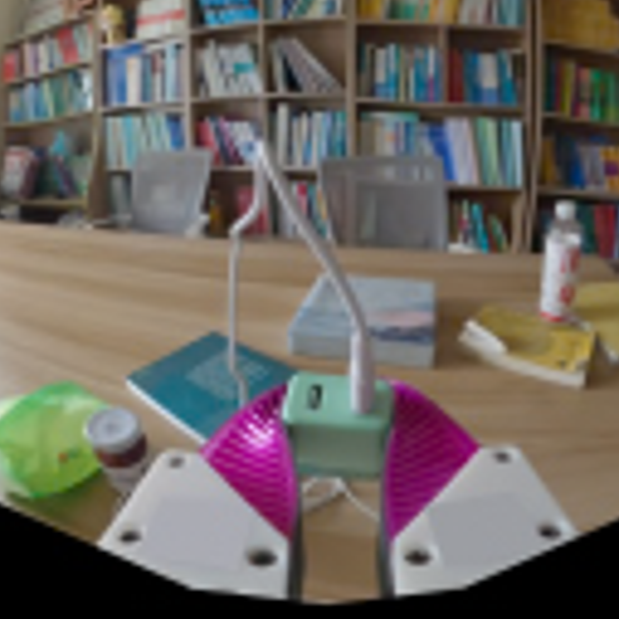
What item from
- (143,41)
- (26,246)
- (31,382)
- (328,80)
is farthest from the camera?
(143,41)

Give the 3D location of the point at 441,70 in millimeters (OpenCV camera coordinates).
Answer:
(556, -980, 1522)

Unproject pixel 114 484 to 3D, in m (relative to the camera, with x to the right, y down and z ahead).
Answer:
(-0.189, 0.183, 0.361)

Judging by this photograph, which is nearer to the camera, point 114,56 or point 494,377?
point 494,377

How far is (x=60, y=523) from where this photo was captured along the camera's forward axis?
1.088 feet

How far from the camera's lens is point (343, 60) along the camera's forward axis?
1659mm

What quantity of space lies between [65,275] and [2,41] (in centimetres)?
251.2

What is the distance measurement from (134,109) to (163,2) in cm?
60.6

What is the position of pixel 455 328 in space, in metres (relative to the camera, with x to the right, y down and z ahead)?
(0.233, 0.038, 0.661)

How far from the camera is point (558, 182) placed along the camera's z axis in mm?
1609

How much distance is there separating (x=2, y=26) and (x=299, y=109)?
7.648 ft

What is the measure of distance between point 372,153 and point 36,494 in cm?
175.8

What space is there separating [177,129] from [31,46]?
1.394m

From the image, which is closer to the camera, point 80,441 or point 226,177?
point 80,441

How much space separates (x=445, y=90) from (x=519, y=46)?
1.427 ft

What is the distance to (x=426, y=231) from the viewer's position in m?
1.442

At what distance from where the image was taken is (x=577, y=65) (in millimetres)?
1386

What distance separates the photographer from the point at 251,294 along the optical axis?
2.635ft

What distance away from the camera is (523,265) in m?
0.865

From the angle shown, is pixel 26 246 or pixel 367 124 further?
pixel 367 124

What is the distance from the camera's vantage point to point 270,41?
1.641 meters

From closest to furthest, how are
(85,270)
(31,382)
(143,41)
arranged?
(31,382) → (85,270) → (143,41)

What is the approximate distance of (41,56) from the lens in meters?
1.920
